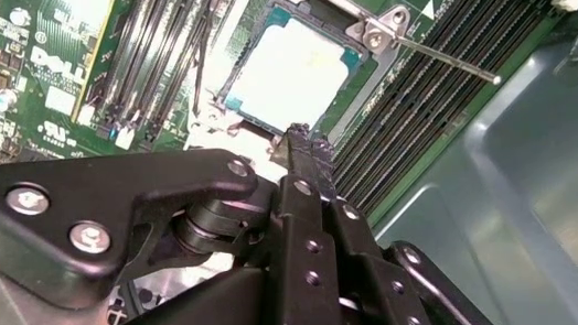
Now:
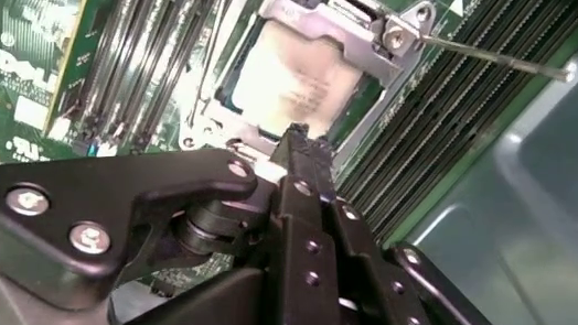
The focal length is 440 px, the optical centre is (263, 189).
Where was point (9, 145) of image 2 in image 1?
[40, 129]
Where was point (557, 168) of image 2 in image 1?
[512, 152]
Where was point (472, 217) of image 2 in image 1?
[442, 195]
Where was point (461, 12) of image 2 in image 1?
[432, 16]
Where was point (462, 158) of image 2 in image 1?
[436, 142]
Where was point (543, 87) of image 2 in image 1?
[506, 81]
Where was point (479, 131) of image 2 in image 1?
[449, 119]
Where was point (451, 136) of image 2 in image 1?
[426, 123]
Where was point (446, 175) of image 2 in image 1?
[422, 158]
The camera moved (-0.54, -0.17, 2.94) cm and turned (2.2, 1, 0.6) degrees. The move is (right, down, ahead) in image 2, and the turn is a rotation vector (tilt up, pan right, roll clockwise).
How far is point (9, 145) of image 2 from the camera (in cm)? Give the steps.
Same point in image 1: (40, 129)
Lens distortion: small
With the camera's turn undone = (40, 129) rotated by (-2.2, -1, -0.6) degrees = (31, 148)
Parallax in x = 31 - 9 = 22 px
Pixels from centre = 31 - 263 = -232 px
Depth = (focal length · move right - pixels from centre · move ahead) / parallax = (440 · (-0.54) - (-232) · 2.94) / 22 = (-237.6 - (-682.08)) / 22 = 444.48 / 22 = 20.2 cm
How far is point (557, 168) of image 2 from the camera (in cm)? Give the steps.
Same point in image 1: (512, 152)
Lens distortion: small
With the camera's turn undone = (512, 152) rotated by (-2.2, -1, -0.6) degrees = (501, 167)
Parallax in x = 501 - 557 = -56 px
Pixels from centre = 501 - 263 = 238 px
Depth = (focal length · move right - pixels from centre · move ahead) / parallax = (440 · (-0.54) - 238 · 2.94) / (-56) = (-237.6 - 699.72) / (-56) = -937.32 / (-56) = 16.7 cm
